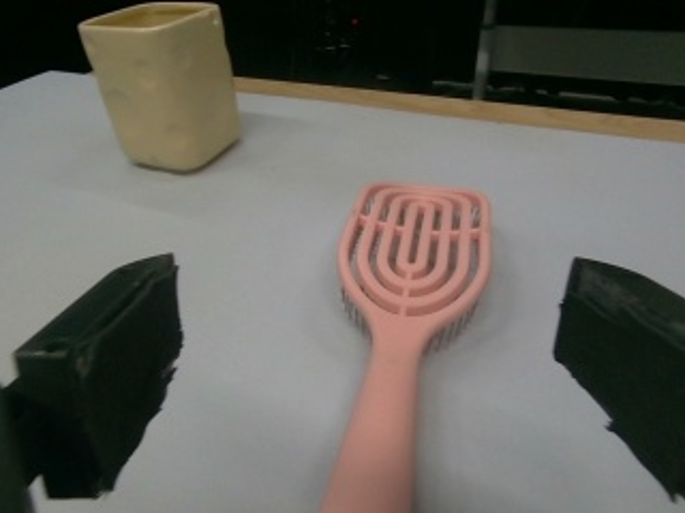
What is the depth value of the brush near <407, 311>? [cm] 21.2 cm
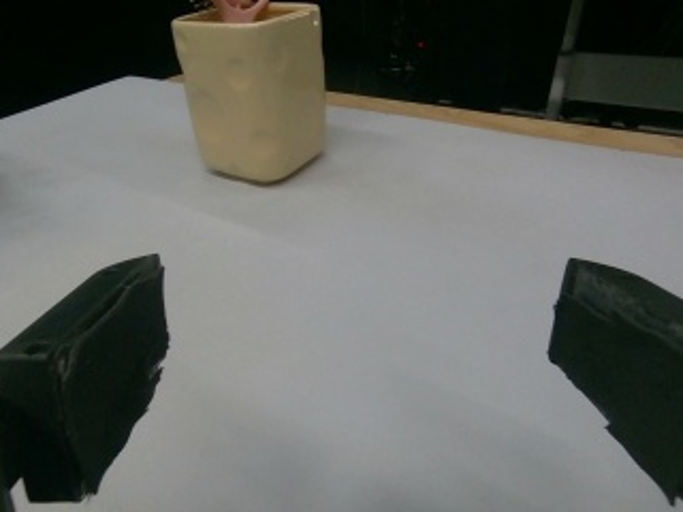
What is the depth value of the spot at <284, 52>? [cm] 29.5 cm
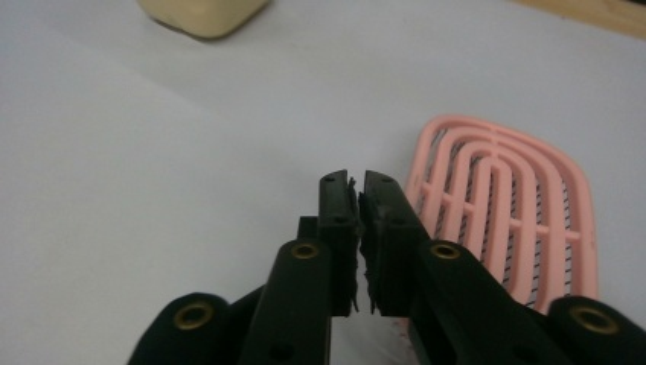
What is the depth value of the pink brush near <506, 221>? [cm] 13.1 cm
